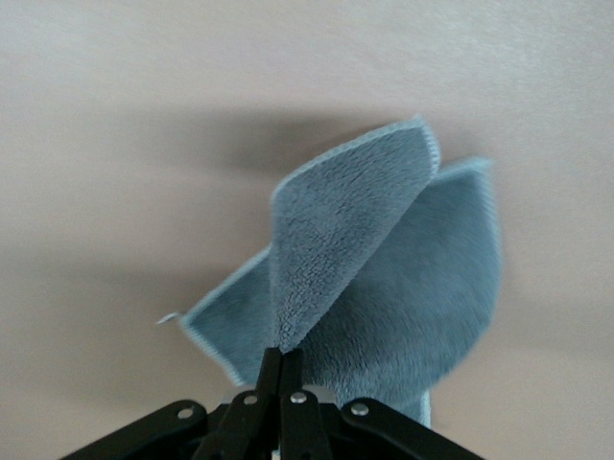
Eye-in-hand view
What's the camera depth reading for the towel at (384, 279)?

199 millimetres

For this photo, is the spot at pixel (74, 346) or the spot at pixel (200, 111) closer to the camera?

The spot at pixel (200, 111)

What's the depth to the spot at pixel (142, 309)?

264 millimetres

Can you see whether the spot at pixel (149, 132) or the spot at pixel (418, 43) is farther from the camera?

The spot at pixel (149, 132)

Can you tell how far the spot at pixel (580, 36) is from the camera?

166 millimetres

